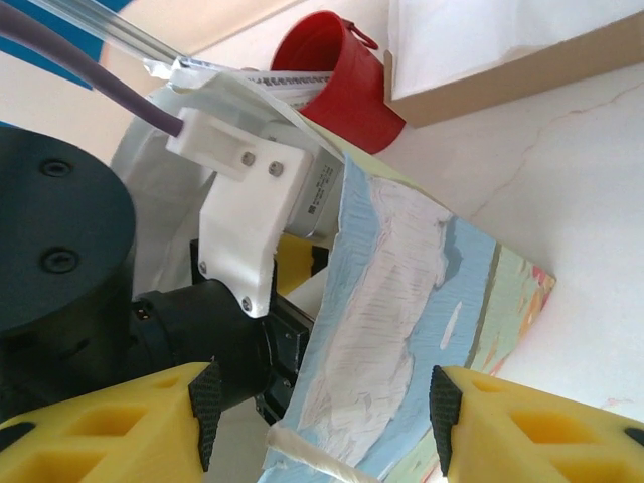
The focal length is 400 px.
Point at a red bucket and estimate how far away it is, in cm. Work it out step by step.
Position in the image: (323, 44)
Endpoints: (287, 34), (400, 131)
Size in pixels = √((400 - 287)² + (131 - 34)²) = 149 px
Actual size ≈ 14.4 cm
Depth = focal length × actual size / size in pixels = 400 × 14.4 / 149 = 38.7 cm
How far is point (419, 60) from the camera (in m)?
0.35
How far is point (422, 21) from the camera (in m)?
0.36
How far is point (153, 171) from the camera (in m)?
0.17
